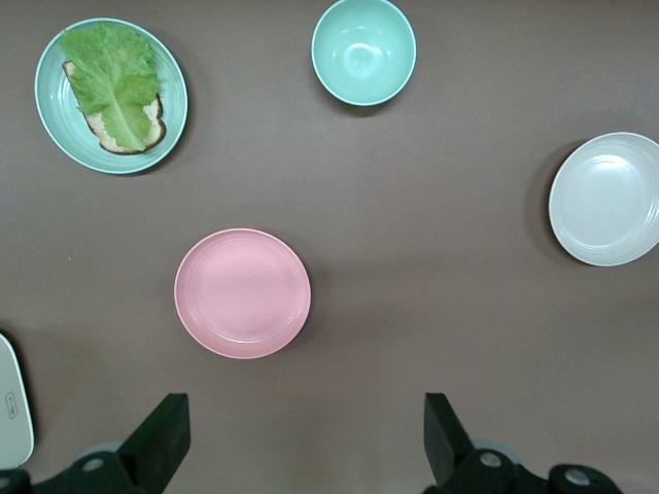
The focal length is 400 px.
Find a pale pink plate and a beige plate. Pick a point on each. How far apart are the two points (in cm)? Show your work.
Pale pink plate: pixel (244, 293), depth ≈ 60.4 cm
Beige plate: pixel (608, 199), depth ≈ 59.6 cm
Difference in the image plane ≈ 56.7 cm
Depth difference = 60.4 - 59.6 = 0.8 cm
Total distance = √(difference in the image plane² + depth difference²) = √(56.7² + 0.8²) = 56.7 cm
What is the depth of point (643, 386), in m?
0.66
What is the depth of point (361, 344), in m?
0.63
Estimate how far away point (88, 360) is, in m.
0.61
